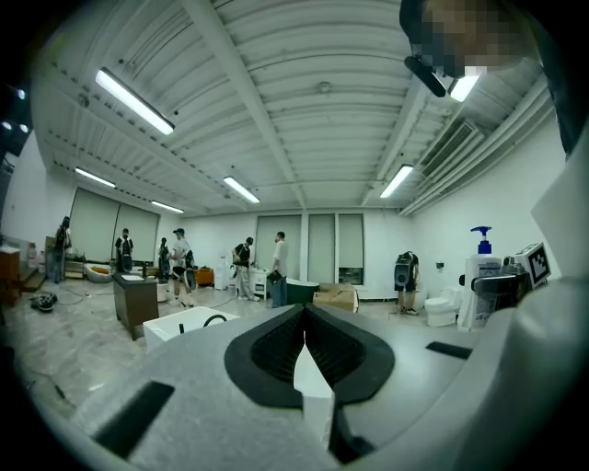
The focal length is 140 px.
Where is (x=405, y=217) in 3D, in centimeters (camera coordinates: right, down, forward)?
(316.4, -55.2, 351.5)

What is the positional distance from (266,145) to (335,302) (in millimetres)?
2821

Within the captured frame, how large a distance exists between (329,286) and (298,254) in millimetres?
1378

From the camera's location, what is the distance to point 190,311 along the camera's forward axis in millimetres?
1193

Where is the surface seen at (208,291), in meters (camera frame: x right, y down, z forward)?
(-2.766, 1.698, 3.696)

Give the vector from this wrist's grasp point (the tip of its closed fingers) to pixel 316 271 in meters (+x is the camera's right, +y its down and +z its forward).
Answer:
(0.500, 0.968, 3.779)

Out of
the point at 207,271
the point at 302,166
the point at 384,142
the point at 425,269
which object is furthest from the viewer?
the point at 207,271

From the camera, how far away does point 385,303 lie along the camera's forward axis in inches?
121.82

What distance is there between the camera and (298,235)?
4.152m

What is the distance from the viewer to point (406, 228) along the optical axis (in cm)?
346.8

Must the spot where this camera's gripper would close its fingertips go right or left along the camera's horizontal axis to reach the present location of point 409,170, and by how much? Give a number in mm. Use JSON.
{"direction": "right", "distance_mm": 1721}

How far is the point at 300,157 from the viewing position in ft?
7.196

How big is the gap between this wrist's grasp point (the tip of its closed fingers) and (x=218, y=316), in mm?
999

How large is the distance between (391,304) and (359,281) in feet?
3.475

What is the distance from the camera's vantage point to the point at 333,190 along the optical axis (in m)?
3.322

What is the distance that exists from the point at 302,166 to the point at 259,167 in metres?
0.812

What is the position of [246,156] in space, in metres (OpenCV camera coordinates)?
(-0.900, -1.374, 2.136)

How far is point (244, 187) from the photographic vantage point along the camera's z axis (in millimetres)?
2596

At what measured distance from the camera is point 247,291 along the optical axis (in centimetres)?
336.9

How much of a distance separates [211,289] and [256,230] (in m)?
2.442

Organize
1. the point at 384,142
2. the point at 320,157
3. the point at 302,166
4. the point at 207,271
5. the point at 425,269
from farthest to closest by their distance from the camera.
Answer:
the point at 207,271
the point at 425,269
the point at 302,166
the point at 320,157
the point at 384,142

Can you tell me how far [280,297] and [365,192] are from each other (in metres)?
3.125

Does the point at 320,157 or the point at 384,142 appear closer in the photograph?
the point at 384,142

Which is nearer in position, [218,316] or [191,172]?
[218,316]

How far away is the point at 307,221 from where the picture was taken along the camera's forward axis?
161.16 inches

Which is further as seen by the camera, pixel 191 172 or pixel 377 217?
pixel 377 217

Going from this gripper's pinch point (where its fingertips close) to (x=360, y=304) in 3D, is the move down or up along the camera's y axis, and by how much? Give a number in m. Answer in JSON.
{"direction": "down", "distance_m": 1.691}
